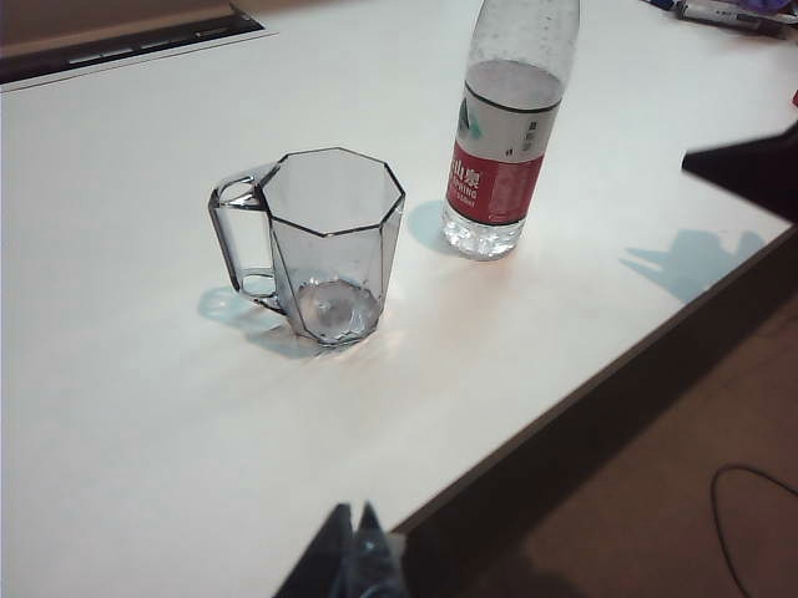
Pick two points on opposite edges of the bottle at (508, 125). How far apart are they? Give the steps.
Real span ≈ 6.0 cm
Edges: (459, 116), (549, 134)
Span in the image = √((549 − 459)² + (134 − 116)²) = 92 px
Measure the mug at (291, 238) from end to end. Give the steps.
Real span ≈ 10.4 cm
Edges: (213, 223), (392, 258)
Span in the image = √((392 − 213)² + (258 − 223)²) = 182 px
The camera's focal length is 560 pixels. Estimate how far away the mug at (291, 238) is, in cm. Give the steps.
Distance from the camera = focal length × real span ÷ span in the image = 560 × 10.4 ÷ 182 = 32.0 cm
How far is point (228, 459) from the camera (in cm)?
30.9
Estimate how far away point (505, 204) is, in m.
0.400
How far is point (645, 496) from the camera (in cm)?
113.0
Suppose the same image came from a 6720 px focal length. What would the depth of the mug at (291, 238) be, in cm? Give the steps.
Distance from the camera = focal length × real span ÷ span in the image = 6720 × 10.4 ÷ 182 = 384.0 cm
